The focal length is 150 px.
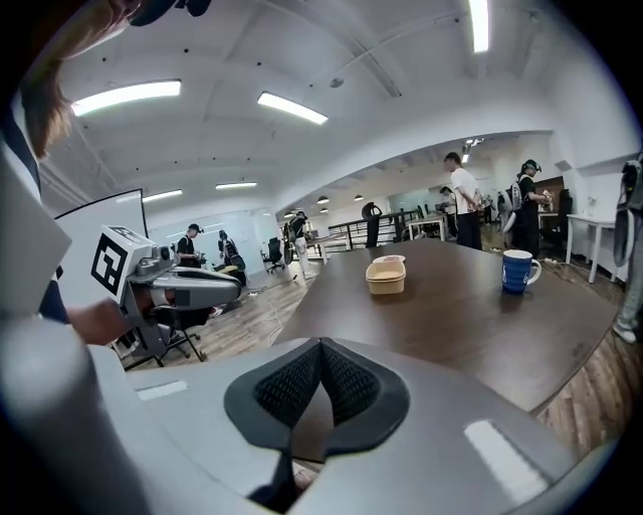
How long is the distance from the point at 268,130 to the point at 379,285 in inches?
166.25

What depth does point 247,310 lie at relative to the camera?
2478 millimetres

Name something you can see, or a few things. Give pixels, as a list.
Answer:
- container (387, 276)

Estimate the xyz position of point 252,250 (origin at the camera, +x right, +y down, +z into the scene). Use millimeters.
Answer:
(-2435, -293, 5024)

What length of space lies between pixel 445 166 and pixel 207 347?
4148mm

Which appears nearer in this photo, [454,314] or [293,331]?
[454,314]

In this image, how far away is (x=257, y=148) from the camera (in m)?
3.43

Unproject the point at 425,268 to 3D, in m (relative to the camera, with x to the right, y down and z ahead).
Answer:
(0.410, 0.035, 0.537)

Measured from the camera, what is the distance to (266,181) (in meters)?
5.22

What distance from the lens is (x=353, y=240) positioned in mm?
4087

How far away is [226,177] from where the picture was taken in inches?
165.92

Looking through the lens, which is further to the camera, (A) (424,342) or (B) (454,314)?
(B) (454,314)

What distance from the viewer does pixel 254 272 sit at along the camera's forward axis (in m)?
5.07

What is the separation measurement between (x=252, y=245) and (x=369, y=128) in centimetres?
482.8

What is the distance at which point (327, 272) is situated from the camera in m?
0.82

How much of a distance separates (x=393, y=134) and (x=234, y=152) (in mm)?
3939

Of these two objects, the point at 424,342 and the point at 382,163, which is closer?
the point at 424,342

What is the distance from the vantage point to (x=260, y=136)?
9.815 ft
